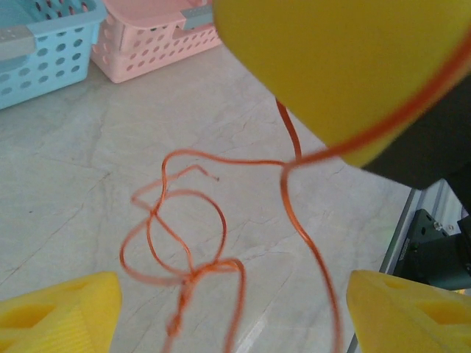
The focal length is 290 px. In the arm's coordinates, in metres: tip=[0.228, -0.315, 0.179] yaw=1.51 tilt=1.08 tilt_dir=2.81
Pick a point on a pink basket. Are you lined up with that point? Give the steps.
Pink basket: at (146, 34)
Going straight down, the gripper lands at: (136, 327)
Error right in the picture: about -0.046 m (measured parallel to the ground, though from here the point appears right of the landing spot)
Error up in the picture: about 0.226 m
Picture right, in the arm's axes = (cos(yaw), sin(yaw)) = (cos(1.51), sin(1.51)) = (0.061, 0.998)
Picture up, in the arm's axes = (-sin(yaw), cos(yaw)) = (-0.998, 0.061)
Move = error right * picture right + error up * picture up = -0.046 * (0.061, 0.998) + 0.226 * (-0.998, 0.061) = (-0.228, -0.032) m
Goal = tip + move = (0.228, -0.315) + (-0.228, -0.032) = (0.000, -0.347) m
Length of the move = sqrt((-0.228)^2 + (-0.032)^2) = 0.230 m
Lined up (within 0.02 m)? 0.230 >= 0.02, so no
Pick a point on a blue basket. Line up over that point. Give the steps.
Blue basket: at (48, 36)
Going straight down, the gripper lands at: (136, 327)
Error right in the picture: about -0.108 m
Error up in the picture: about 0.176 m
Picture right, in the arm's axes = (cos(yaw), sin(yaw)) = (cos(1.51), sin(1.51)) = (0.061, 0.998)
Picture up, in the arm's axes = (-sin(yaw), cos(yaw)) = (-0.998, 0.061)
Move = error right * picture right + error up * picture up = -0.108 * (0.061, 0.998) + 0.176 * (-0.998, 0.061) = (-0.182, -0.097) m
Goal = tip + move = (0.228, -0.315) + (-0.182, -0.097) = (0.046, -0.412) m
Length of the move = sqrt((-0.182)^2 + (-0.097)^2) = 0.206 m
Lined up already (within 0.02 m)? 0.206 >= 0.02, so no
